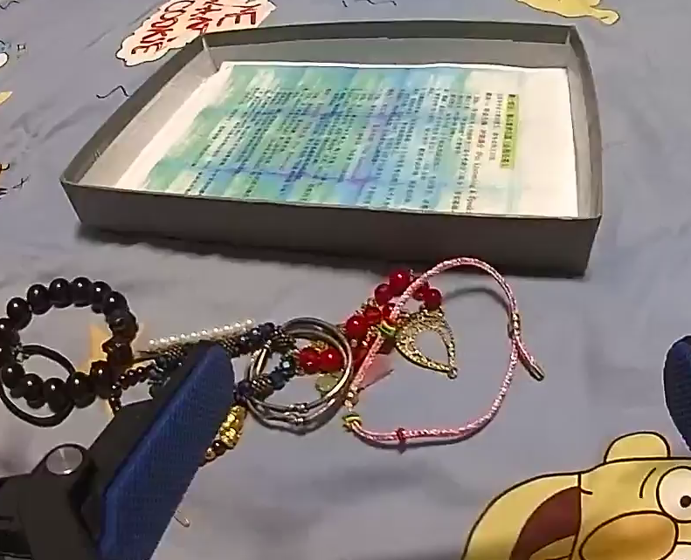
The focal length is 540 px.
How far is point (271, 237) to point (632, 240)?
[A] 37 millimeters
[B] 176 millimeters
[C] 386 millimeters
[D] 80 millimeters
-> [B] 176 millimeters
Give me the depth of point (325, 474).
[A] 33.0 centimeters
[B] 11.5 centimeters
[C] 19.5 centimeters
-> [C] 19.5 centimeters
